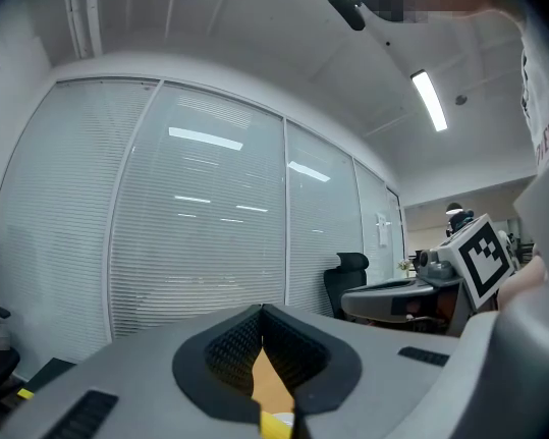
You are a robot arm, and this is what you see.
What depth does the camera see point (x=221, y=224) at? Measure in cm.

85.7 centimeters.

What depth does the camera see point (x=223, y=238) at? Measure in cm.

84.9 centimeters.

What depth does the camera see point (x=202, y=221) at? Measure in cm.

80.4 centimeters.

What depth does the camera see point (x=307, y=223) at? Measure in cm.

118.9 centimeters.

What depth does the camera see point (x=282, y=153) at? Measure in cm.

120.7 centimeters.

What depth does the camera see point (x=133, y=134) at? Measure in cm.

64.6 centimeters.

